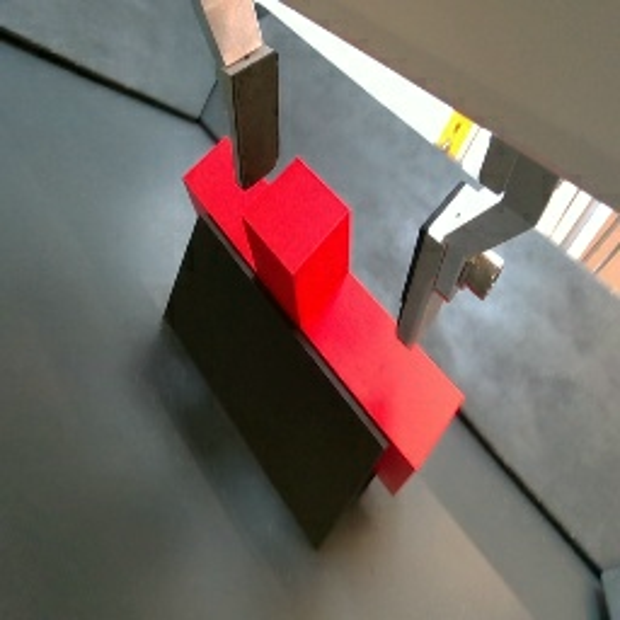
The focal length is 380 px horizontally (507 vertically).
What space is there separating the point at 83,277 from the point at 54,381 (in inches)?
2.30

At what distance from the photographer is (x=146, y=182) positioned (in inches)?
11.71

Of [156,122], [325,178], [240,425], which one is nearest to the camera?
[240,425]

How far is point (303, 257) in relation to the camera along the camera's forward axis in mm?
136

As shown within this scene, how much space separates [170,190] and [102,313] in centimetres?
15.7

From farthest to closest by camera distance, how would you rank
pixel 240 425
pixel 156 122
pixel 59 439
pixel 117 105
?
1. pixel 156 122
2. pixel 117 105
3. pixel 240 425
4. pixel 59 439

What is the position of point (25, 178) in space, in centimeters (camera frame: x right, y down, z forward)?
(-15.7, -5.7, 21.2)

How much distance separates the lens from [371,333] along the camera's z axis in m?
0.159

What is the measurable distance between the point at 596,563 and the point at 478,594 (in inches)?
6.77

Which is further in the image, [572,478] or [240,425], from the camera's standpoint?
[572,478]

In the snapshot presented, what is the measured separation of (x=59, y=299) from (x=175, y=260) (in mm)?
85

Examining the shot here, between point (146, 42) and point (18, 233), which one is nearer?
point (18, 233)

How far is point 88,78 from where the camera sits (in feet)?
1.245

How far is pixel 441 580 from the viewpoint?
7.51 inches

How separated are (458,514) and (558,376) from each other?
0.611ft

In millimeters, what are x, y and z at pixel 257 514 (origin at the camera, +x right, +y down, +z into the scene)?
(-18, 62, 154)

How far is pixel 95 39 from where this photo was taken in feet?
1.236

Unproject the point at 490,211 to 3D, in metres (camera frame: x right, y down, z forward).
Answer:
(0.043, -0.017, 0.087)

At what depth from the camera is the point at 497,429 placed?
0.337m

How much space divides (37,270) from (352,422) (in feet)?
0.494

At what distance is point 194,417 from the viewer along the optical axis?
169 millimetres

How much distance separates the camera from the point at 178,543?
0.418ft
